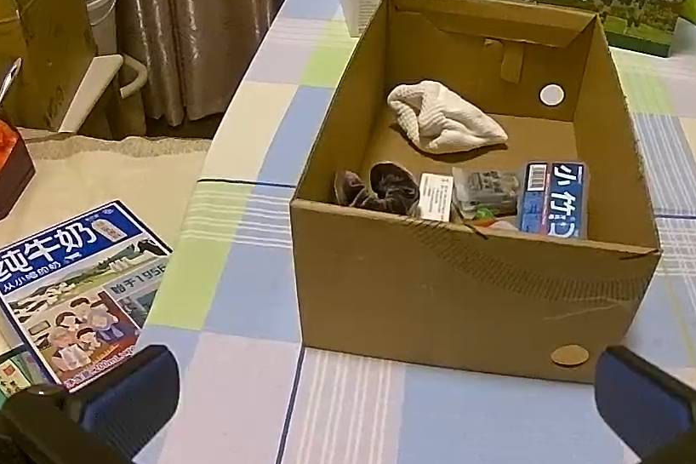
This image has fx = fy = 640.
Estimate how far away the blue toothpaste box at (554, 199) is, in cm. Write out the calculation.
Real span ~ 5.3 cm
Edge pixels: (519, 198), (585, 200)
Apparent span = sqrt((585 - 519)**2 + (200 - 198)**2) = 66 px
Depth = focal length * real span / apparent span = 640 * 5.3 / 66 = 51.4 cm
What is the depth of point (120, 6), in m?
1.680
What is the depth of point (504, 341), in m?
0.395
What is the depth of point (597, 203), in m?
0.496
